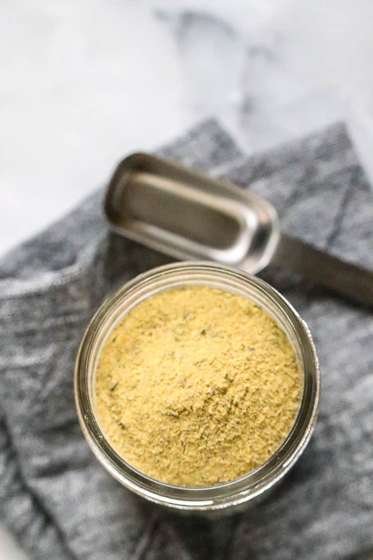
whats closer to the camera the spot at (33, 258) or the mason jar seen at (233, 487)

The mason jar seen at (233, 487).

If I'm looking through this camera, how far away is the yellow seasoning powder (m)?

Roughly 0.263 meters.

Could you work out the distance between the mason jar seen at (233, 487) and the yellow seasoning powder seen at (198, 386) (m)?

Roughly 0.030 meters.

Is the spot at (16, 55) nearer the camera than the spot at (272, 430), or is it the reverse?

The spot at (272, 430).

In this picture, how far from the camera is the spot at (46, 256) (m)?

Roughly 0.329 meters.

